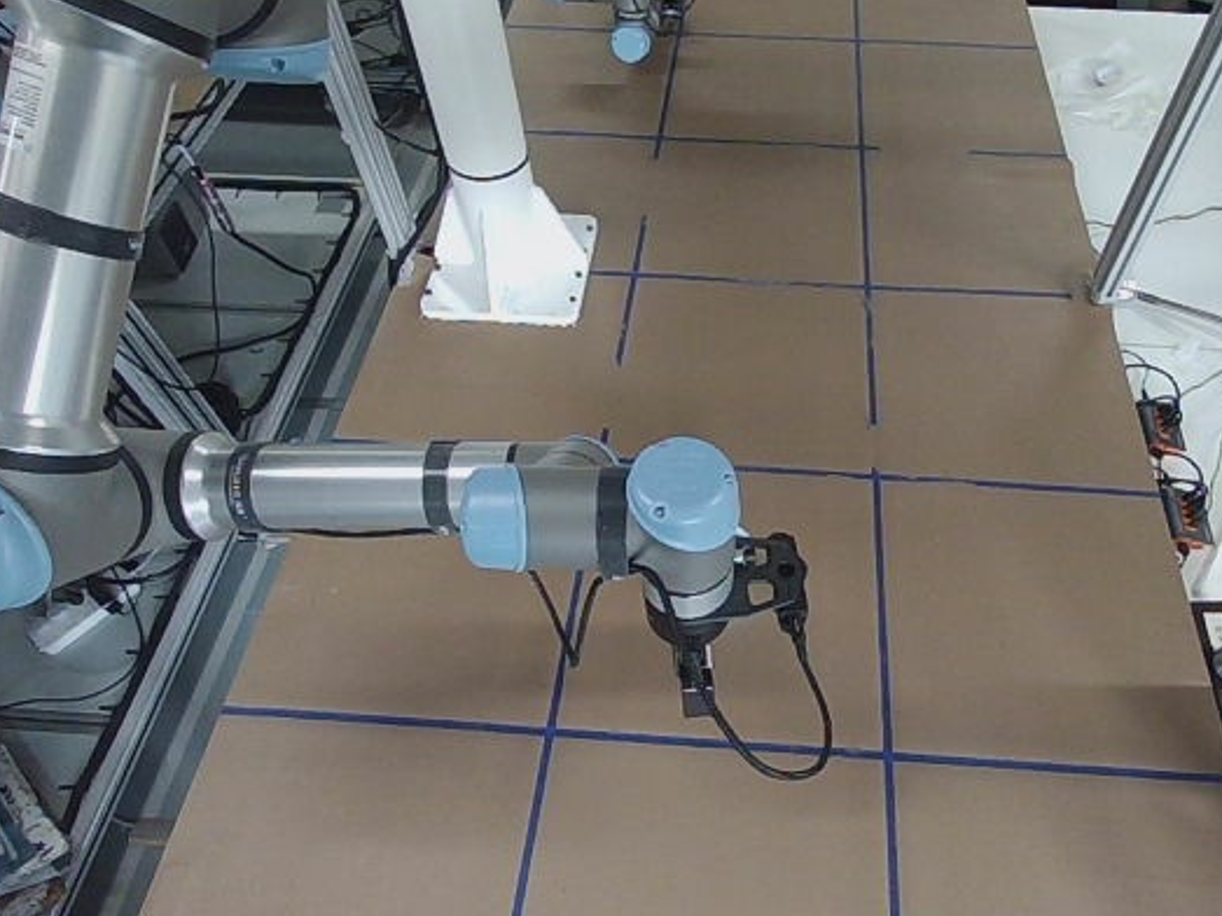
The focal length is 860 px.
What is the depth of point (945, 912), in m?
0.912
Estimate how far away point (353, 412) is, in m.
1.304
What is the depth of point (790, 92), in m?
1.809
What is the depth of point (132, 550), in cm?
69.6
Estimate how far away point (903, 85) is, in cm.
183.3
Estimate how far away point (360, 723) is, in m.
1.030
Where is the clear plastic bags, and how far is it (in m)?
(1104, 92), 1.953 m
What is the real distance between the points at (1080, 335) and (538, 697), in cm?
101.6
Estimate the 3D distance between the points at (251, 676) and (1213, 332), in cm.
162.5
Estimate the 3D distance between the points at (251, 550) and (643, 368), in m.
1.345
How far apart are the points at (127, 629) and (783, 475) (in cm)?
155.3
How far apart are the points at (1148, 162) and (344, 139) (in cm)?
116.4
